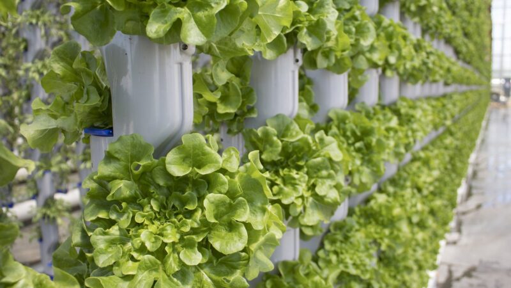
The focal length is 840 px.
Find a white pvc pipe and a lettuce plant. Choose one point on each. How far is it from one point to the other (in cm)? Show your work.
White pvc pipe: pixel (151, 89), depth ≈ 110.5 cm
Lettuce plant: pixel (299, 171), depth ≈ 141.7 cm
Offset in the image plane ≈ 24.1 cm
Depth offset = 141.7 - 110.5 = 31.2 cm
Total distance = √(offset in the image plane² + depth offset²) = √(24.1² + 31.2²) = 39.4 cm
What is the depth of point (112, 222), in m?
1.092
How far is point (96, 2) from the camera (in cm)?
104.0
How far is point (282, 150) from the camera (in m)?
1.414
